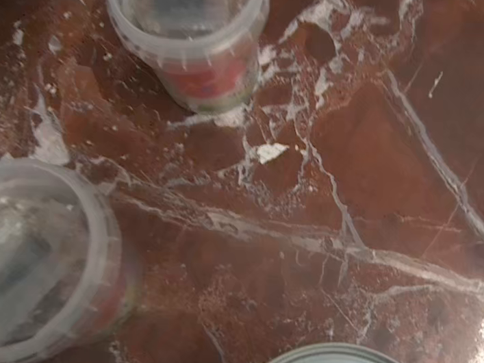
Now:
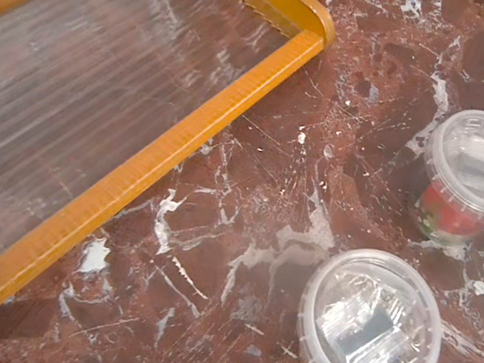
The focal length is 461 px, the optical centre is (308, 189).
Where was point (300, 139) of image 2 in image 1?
[16, 39]
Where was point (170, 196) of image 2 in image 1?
out of view
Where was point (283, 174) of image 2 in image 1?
out of view
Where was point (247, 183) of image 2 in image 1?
out of view
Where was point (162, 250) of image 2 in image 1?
out of view
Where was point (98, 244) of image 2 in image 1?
out of view
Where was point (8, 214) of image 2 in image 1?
out of view
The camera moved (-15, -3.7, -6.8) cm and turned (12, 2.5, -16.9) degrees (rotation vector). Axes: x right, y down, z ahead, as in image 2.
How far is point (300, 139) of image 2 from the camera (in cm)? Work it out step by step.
Same point in image 1: (16, 39)
Lens distortion: small, but non-square pixels can throw off triangulation
Estimated depth ≈ 33.9 cm
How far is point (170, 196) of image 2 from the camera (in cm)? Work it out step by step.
Same point in image 1: out of view, so can't triangulate
Estimated depth ≈ 29.9 cm
